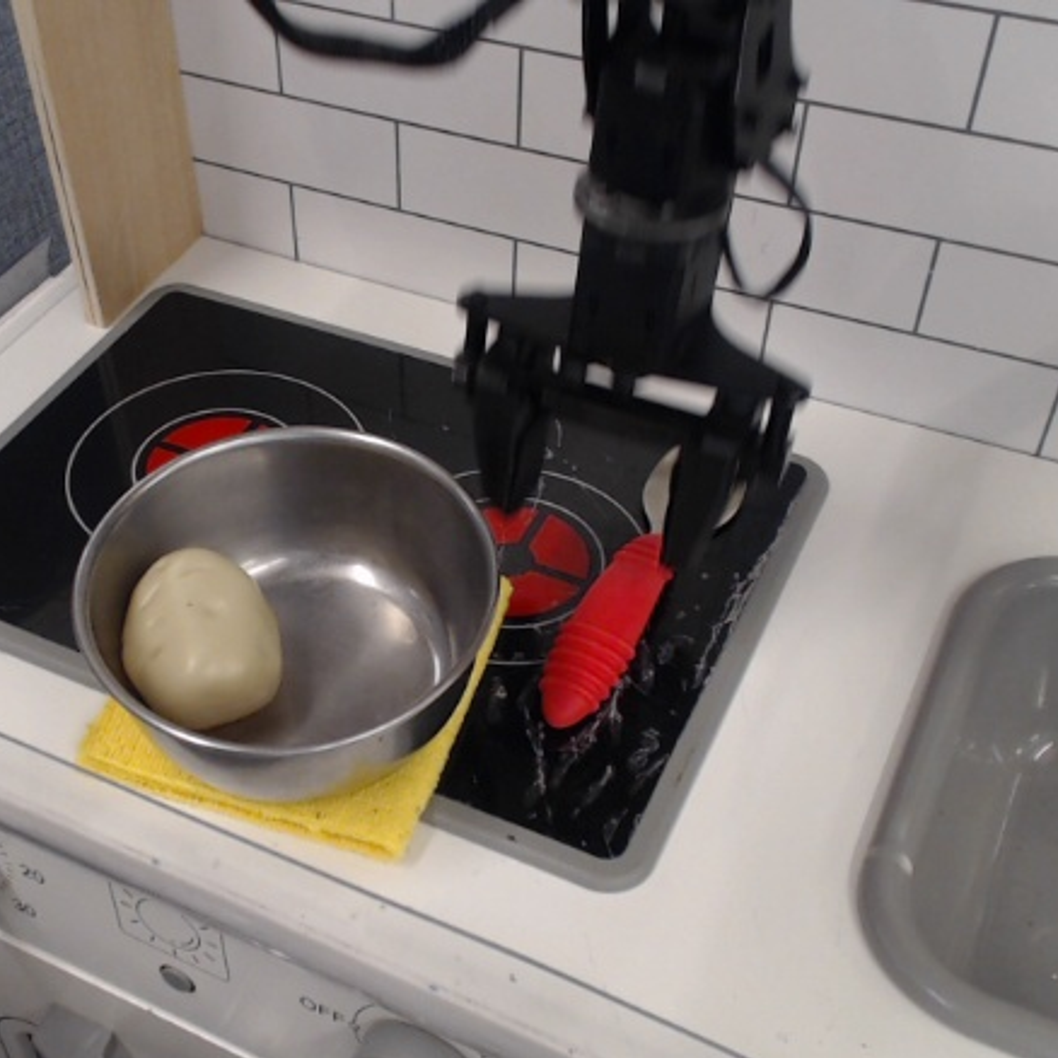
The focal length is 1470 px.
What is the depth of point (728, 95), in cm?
35.8
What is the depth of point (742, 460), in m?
0.402
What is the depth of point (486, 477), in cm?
44.8
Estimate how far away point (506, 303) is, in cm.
42.4
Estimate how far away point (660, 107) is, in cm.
35.4
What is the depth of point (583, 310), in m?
0.399
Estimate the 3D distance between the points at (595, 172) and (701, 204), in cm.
2.8
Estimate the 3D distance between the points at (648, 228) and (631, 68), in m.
0.038
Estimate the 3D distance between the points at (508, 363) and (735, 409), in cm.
6.6
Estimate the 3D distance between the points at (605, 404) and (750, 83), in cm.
10.4
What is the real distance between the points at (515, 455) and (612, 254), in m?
0.078
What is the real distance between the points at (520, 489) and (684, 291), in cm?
9.5
